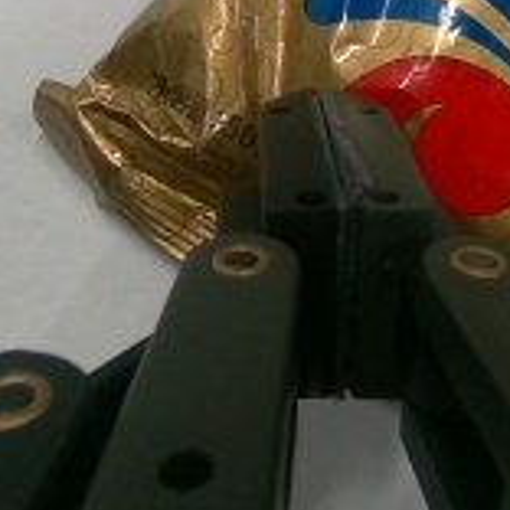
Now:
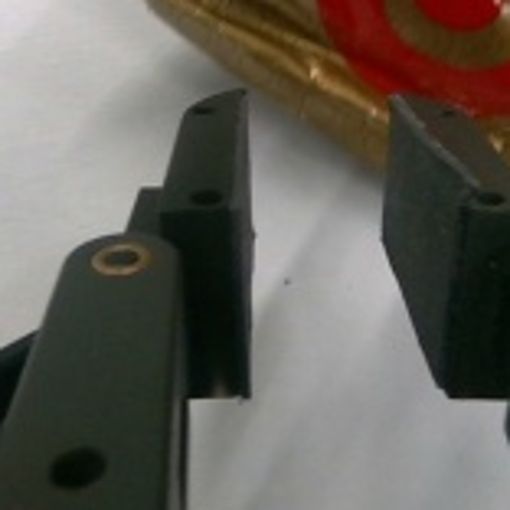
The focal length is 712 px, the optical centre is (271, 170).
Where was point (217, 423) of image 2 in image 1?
hidden
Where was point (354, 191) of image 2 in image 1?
hidden
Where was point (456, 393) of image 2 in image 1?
on the gripper
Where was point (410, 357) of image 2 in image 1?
hidden
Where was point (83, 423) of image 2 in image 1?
on the gripper
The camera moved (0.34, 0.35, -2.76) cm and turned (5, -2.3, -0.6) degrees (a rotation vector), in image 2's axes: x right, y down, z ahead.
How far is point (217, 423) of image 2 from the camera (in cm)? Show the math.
In image 1: hidden, so can't triangulate
Depth ≈ 12.0 cm
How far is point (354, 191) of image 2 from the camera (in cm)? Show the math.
In image 1: hidden, so can't triangulate
Depth ≈ 14.5 cm
